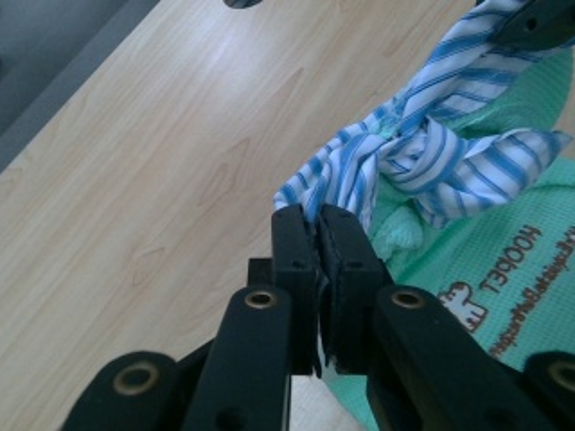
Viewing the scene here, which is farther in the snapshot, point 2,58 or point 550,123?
point 2,58

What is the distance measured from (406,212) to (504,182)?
3.4 centimetres

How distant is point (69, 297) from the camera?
0.258 m

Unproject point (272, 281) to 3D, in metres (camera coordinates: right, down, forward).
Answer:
(-0.003, 0.013, 0.080)

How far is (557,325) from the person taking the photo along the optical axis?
0.192m

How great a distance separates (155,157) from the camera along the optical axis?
0.292 meters

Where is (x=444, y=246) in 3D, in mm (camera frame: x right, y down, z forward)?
(85, 17, 217)

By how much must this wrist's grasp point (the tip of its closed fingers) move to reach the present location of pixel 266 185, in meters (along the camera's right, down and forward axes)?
(-0.019, -0.026, 0.148)

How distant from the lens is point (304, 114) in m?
0.279

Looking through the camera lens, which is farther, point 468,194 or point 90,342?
point 90,342

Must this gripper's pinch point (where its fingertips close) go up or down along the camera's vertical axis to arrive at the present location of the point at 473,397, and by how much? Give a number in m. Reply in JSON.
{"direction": "down", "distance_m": 0.016}

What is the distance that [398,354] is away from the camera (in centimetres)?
6.1

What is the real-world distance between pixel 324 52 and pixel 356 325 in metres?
0.265

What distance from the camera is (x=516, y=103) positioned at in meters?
0.132

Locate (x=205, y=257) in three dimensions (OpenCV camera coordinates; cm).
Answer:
(-5.3, 2.7, 24.9)

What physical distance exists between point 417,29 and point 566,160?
5.44 inches

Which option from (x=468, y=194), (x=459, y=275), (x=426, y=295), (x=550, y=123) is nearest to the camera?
(x=426, y=295)

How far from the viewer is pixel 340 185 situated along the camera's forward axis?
10.4 cm

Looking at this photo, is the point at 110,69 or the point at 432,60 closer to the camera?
the point at 432,60

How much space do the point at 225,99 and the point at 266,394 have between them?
0.278 m

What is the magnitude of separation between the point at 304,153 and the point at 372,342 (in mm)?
201

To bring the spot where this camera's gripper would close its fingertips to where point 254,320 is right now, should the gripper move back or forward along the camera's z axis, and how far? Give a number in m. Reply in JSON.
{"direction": "back", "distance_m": 0.048}

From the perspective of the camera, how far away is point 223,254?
247mm

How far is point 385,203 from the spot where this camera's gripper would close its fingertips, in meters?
0.034

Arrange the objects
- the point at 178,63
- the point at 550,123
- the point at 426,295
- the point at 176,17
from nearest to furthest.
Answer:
1. the point at 426,295
2. the point at 550,123
3. the point at 178,63
4. the point at 176,17

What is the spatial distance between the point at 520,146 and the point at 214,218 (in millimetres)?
190

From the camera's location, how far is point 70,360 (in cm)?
23.9
